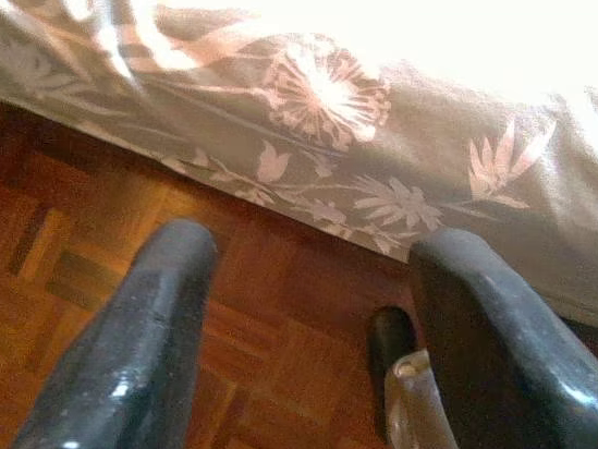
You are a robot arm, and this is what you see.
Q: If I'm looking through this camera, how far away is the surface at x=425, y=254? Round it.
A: 10 cm.
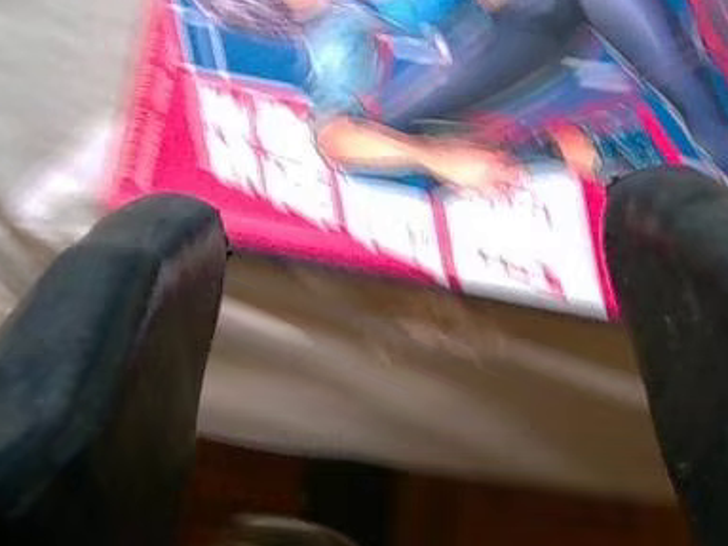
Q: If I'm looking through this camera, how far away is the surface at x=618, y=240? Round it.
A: 10 cm.
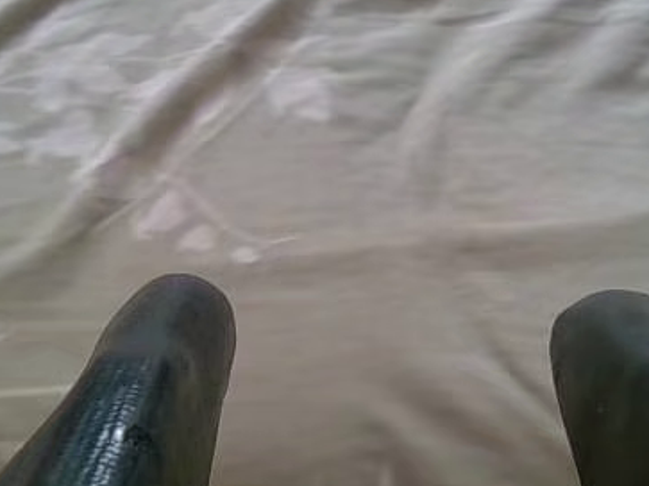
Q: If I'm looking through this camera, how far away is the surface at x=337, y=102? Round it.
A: 34 cm.
